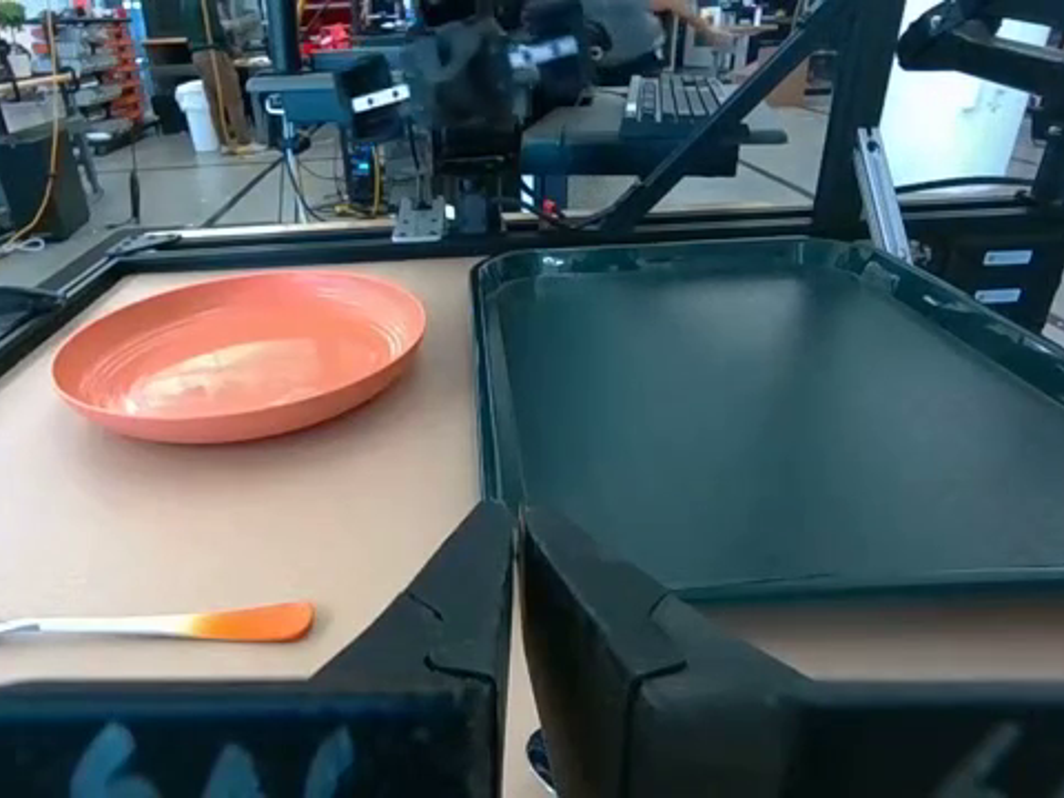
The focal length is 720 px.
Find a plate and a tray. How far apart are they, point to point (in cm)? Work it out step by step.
Plate: at (236, 357), depth ~ 50.9 cm
Tray: at (774, 411), depth ~ 41.8 cm
Gap across the image ~ 34.3 cm
Depth gap = 50.9 - 41.8 = 9.1 cm
Total distance = sqrt(gap across the image**2 + depth gap**2) = sqrt(34.3**2 + 9.1**2) = 35.5 cm
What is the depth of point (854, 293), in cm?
55.8
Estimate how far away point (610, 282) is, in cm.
60.3
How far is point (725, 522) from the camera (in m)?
0.335
